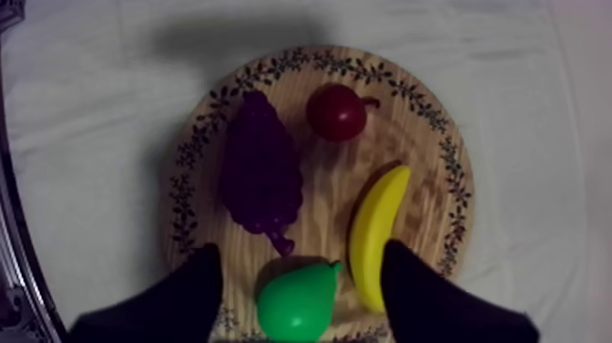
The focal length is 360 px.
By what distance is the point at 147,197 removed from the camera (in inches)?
11.18

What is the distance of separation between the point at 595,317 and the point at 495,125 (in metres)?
0.415

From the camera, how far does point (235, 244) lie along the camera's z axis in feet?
0.980

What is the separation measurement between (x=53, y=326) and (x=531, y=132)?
1.886 feet

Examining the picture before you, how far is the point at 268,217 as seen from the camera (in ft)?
0.876

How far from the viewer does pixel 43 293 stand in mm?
254

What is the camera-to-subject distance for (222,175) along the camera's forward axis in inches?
10.78

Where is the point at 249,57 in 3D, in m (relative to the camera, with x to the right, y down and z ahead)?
(-0.058, -0.102, 0.298)

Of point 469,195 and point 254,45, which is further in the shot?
point 469,195

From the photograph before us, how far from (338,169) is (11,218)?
0.323m

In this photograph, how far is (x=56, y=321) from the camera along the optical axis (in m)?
0.259

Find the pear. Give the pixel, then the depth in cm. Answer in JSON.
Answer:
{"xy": [296, 306], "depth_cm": 26.4}

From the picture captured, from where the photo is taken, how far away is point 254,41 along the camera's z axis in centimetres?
29.9

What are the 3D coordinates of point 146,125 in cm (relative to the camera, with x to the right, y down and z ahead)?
(-14.7, -4.1, 28.1)

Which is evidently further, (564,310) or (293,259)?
(564,310)

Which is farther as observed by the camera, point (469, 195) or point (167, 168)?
point (469, 195)

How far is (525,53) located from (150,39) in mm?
427

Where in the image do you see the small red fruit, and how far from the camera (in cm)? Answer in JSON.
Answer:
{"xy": [335, 112], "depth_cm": 28.2}

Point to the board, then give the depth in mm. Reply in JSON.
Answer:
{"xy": [332, 192], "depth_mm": 321}

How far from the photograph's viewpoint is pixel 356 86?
1.046 ft
